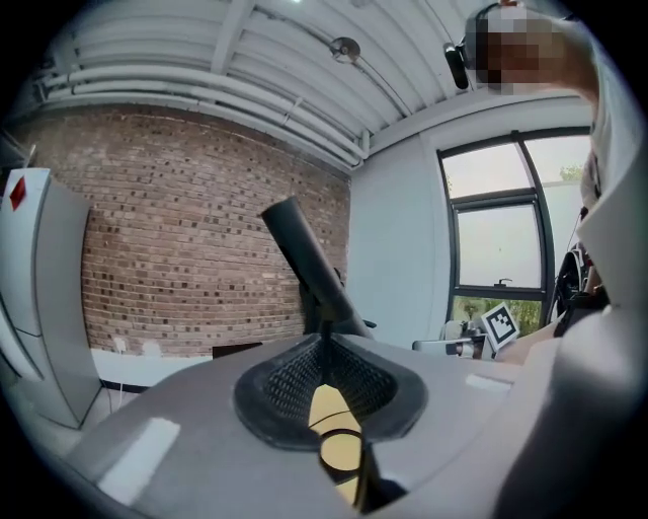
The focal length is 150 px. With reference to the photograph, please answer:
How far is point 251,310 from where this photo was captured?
4.072 ft

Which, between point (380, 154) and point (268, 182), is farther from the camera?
point (380, 154)

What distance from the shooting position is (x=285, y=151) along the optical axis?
1434 mm

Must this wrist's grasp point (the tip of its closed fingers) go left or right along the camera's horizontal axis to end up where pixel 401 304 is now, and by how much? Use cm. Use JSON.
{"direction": "right", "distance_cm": 77.3}

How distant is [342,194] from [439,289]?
158.0 centimetres

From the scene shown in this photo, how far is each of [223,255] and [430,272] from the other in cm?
178.3

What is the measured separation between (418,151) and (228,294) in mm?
2349

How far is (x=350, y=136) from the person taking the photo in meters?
1.672

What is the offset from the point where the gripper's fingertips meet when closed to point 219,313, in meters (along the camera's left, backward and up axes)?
(0.853, -0.966, -0.394)

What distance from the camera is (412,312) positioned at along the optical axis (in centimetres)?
128.3

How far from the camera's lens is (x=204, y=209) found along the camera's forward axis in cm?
101.2

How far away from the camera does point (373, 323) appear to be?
129.3 cm

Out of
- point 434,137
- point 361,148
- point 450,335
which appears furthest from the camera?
point 361,148

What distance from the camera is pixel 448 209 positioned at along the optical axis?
4.040 ft

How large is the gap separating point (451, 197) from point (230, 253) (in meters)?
2.156

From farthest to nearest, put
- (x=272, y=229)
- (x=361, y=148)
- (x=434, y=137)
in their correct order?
1. (x=361, y=148)
2. (x=434, y=137)
3. (x=272, y=229)

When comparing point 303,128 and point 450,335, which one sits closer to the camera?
point 450,335

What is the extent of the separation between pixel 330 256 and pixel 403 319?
1.038 metres

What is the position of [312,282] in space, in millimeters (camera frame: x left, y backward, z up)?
(11, -165, -25)

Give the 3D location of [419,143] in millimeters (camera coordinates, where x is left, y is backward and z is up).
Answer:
(-1077, -1282, 1284)

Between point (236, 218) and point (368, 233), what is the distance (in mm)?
1405

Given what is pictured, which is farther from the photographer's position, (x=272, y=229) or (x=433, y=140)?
(x=433, y=140)

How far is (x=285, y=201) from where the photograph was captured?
0.142 m

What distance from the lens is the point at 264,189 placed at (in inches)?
52.01

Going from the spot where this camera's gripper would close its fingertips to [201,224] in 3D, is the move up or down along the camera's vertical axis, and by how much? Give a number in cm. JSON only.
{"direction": "up", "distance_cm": 32.7}

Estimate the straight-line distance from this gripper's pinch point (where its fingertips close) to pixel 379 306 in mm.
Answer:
1640

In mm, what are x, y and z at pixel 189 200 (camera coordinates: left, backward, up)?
(1046, -939, 467)
